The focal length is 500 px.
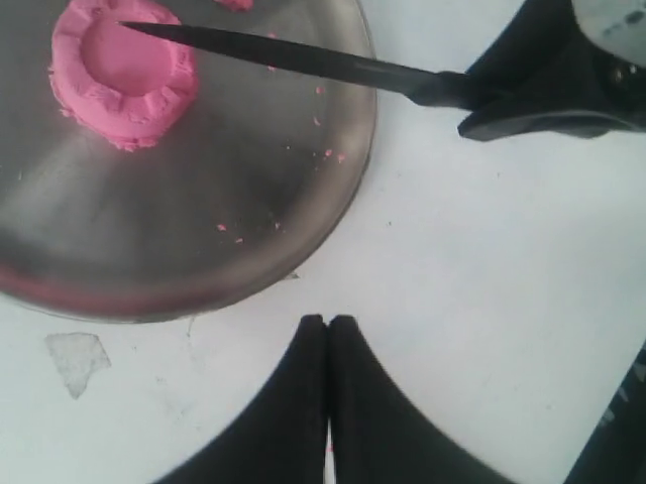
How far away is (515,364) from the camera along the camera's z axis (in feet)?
1.06

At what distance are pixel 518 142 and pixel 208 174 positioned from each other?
22.1 centimetres

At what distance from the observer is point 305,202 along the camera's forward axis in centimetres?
28.4

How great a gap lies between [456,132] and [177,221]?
7.61 inches

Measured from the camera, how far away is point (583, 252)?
361 millimetres

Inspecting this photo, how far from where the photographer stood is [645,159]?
40.0cm

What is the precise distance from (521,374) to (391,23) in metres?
0.24

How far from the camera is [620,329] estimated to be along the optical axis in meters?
0.36

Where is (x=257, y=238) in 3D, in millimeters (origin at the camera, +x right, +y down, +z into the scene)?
(-35, 11, 272)

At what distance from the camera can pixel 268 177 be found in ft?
0.92

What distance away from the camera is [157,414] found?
0.25m

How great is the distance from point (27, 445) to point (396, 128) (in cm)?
26.0

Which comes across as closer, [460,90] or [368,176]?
[460,90]

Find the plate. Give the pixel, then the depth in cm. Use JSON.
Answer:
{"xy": [302, 202], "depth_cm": 28.4}

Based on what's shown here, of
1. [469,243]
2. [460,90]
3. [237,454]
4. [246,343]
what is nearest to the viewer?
[237,454]

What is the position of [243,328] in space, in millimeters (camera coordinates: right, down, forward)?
(-42, 59, 268)

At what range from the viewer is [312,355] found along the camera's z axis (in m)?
0.09

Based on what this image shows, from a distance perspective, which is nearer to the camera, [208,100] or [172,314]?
[172,314]
